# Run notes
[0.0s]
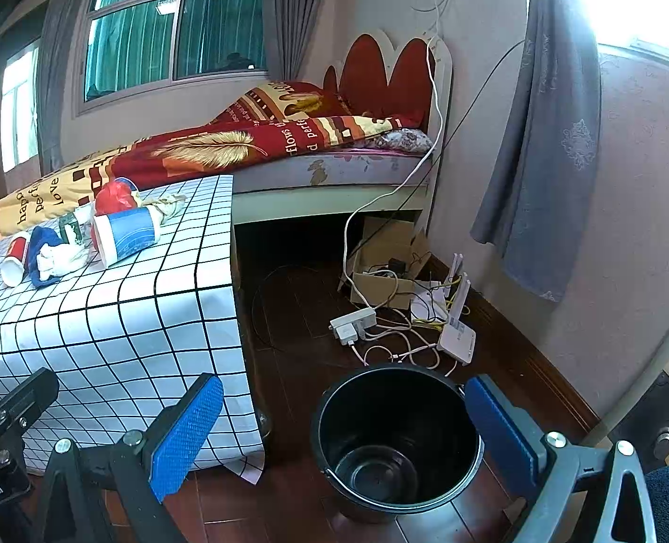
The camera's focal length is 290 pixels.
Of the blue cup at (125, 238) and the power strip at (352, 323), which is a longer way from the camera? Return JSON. {"value": "power strip"}
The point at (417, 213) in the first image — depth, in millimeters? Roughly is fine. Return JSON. {"value_mm": 1097}
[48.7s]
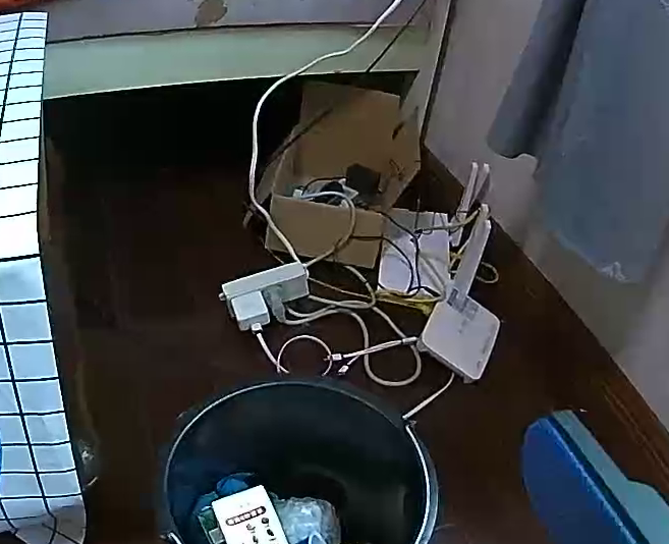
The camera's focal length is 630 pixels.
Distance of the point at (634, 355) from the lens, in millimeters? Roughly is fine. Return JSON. {"value_mm": 862}
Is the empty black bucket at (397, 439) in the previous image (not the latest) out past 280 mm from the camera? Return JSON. {"value": true}
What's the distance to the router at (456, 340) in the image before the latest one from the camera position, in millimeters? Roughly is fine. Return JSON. {"value_mm": 763}
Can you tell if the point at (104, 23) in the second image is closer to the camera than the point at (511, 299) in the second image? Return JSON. {"value": true}
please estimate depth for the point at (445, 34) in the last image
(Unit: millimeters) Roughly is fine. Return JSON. {"value_mm": 1148}
